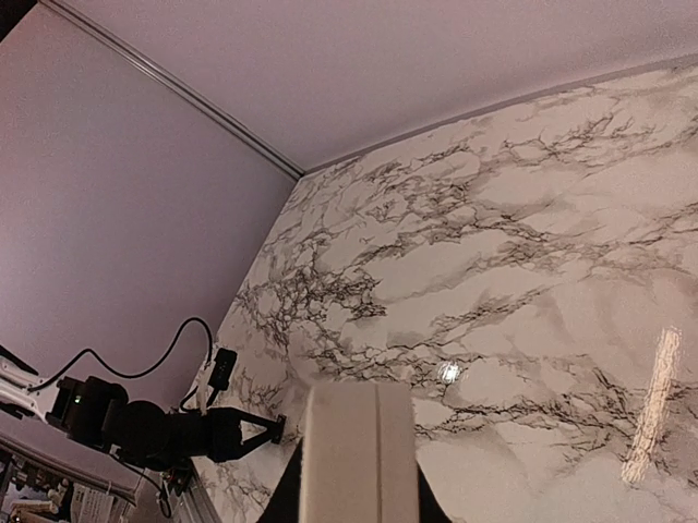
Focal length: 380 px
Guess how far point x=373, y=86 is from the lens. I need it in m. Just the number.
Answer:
0.603
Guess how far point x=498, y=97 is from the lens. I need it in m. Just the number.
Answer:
0.487
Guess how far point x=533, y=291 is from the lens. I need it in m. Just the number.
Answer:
0.302
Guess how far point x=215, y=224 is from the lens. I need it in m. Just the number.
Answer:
0.935
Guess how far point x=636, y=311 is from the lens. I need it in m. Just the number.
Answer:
0.217
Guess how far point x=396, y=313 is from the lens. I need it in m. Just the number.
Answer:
0.429
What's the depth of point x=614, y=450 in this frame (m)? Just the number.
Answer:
0.181
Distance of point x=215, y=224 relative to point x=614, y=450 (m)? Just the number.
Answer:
0.933
